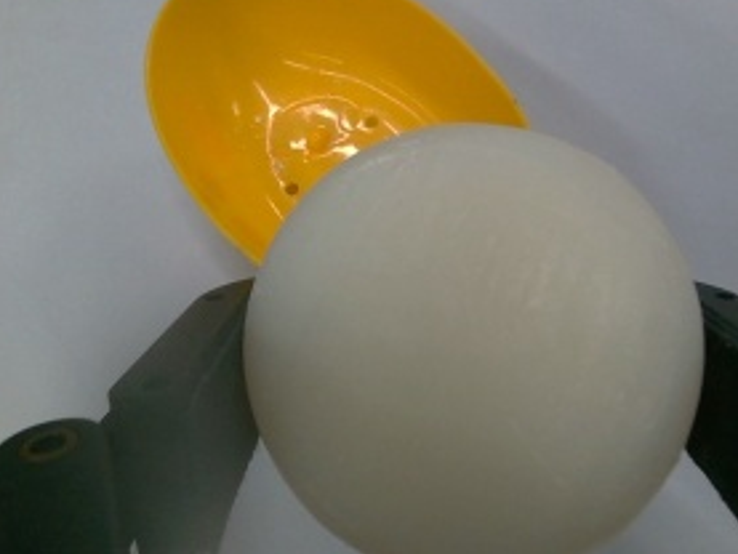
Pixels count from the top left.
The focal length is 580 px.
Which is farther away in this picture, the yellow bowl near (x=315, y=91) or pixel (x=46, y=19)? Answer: Pixel (x=46, y=19)
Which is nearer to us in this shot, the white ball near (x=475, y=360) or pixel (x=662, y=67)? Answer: The white ball near (x=475, y=360)
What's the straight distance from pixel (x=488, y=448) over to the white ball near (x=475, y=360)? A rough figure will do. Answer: Roughly 10 mm
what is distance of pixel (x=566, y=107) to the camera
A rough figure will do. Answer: Roughly 190 mm
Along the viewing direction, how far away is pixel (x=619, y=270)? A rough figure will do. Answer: Roughly 65 mm
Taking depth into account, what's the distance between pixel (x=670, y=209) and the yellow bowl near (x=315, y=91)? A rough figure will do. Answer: Roughly 116 mm
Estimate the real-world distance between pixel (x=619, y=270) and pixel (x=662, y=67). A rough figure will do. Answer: Roughly 156 mm
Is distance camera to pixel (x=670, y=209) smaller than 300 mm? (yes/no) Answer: Yes
